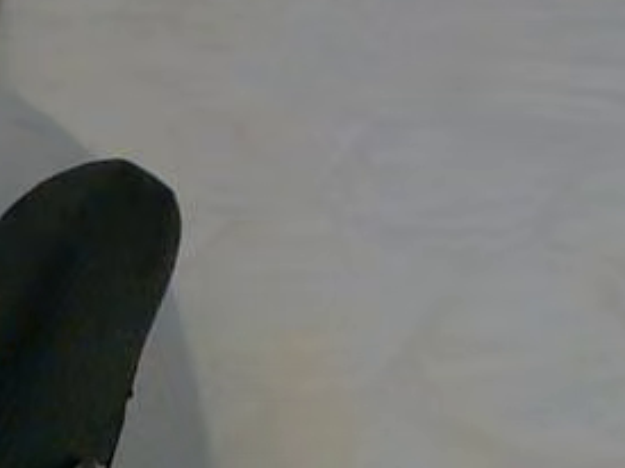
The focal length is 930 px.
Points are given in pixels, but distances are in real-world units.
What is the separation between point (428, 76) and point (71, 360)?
19.38 inches

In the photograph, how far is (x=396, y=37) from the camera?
60.2 cm

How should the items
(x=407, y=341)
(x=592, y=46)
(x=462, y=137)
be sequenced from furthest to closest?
(x=592, y=46) → (x=462, y=137) → (x=407, y=341)

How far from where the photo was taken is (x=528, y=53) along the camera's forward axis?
0.56 meters

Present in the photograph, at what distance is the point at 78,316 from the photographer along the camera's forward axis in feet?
0.26

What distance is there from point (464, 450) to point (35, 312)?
0.874 ft

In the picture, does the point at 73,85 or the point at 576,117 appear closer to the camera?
the point at 576,117

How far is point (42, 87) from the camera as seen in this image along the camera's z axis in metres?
0.61

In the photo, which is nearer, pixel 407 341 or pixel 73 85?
pixel 407 341

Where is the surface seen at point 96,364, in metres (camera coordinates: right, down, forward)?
(-0.018, 0.011, 0.082)

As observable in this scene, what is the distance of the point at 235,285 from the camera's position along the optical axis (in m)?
0.41

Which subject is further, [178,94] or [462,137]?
[178,94]

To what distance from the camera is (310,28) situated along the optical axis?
63.1 centimetres

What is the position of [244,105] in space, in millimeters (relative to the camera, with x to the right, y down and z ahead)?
(-40, -76, 552)

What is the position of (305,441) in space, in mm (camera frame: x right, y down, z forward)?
(-2, 72, 333)

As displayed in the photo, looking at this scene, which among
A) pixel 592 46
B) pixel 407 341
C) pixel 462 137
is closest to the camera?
pixel 407 341

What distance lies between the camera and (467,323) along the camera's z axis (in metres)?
0.37

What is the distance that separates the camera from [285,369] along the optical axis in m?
0.36

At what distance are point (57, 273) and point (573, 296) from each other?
1.056ft

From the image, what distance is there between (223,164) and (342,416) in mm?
197

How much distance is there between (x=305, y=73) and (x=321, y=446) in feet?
0.98

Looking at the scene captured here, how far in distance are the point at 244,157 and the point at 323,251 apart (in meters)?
0.10

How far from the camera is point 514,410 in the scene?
0.33m
